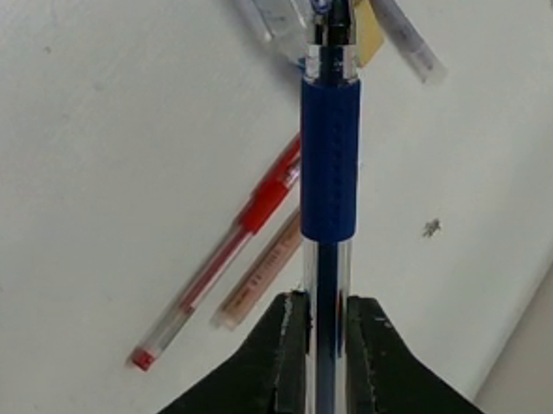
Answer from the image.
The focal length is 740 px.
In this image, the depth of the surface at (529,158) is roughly 61.2 centimeters.
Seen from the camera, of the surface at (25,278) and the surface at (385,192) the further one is the surface at (385,192).
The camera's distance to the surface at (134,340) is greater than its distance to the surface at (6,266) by 6.3 centimeters.
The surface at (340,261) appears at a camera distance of 13.8 centimeters.
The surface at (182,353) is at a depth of 37.4 centimeters.
